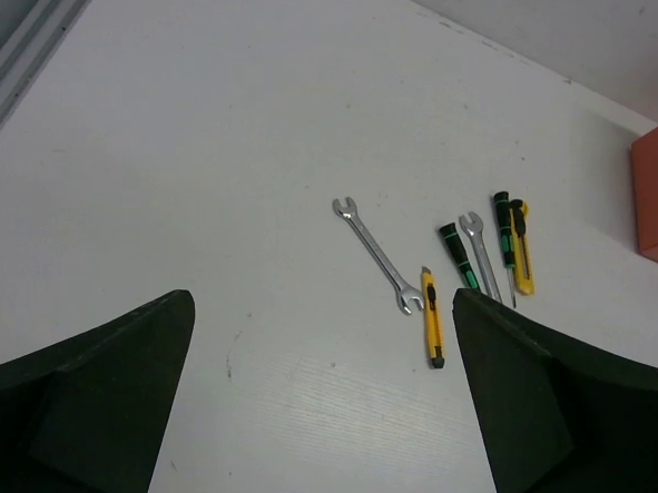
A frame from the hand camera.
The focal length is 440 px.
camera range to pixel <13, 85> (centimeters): 40.2
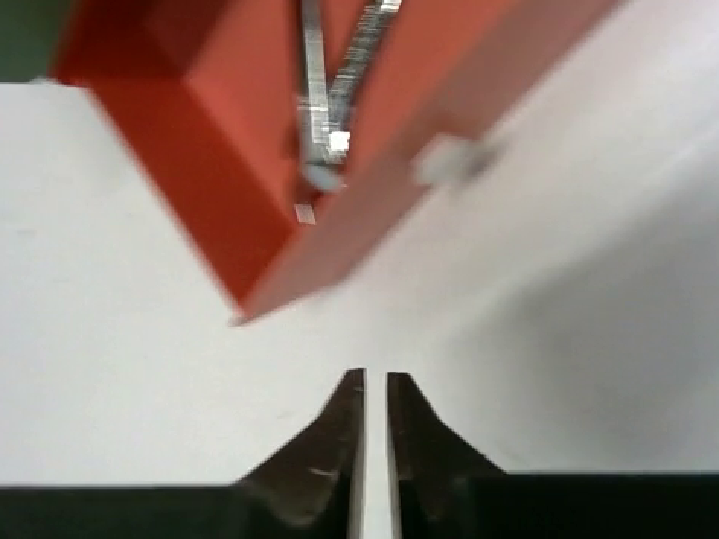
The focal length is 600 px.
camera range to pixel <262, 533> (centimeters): 3.9
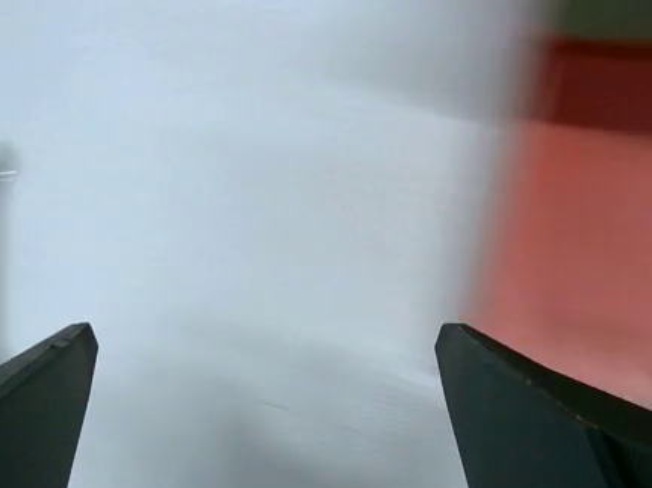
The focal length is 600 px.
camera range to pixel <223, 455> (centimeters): 25.7
